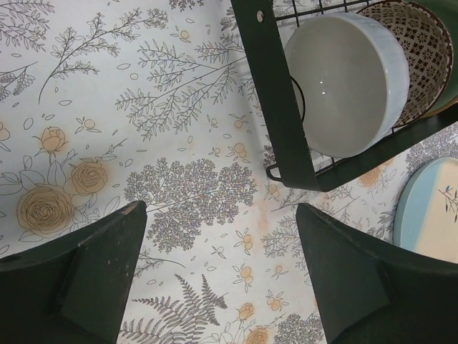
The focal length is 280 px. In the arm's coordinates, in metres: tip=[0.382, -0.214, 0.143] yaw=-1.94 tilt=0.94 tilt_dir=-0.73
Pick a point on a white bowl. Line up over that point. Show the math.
White bowl: at (348, 66)
Going straight down, the gripper lands at: (164, 191)
Error right in the image ≈ 0.127 m
Error up in the image ≈ 0.105 m
Image right, in the arm's axes = (cos(yaw), sin(yaw)) = (cos(-1.94), sin(-1.94)) = (-0.361, -0.933)
Image up, in the arm's axes = (-sin(yaw), cos(yaw)) = (0.933, -0.361)
Move = error right * image right + error up * image up = 0.127 * (-0.361, -0.933) + 0.105 * (0.933, -0.361) = (0.052, -0.156) m
Goal = tip + move = (0.382, -0.214) + (0.052, -0.156) = (0.434, -0.370) m
Distance to move = sqrt(0.052^2 + (-0.156)^2) = 0.164 m
Lined up already (within 0.02 m)? 0.164 >= 0.02, so no
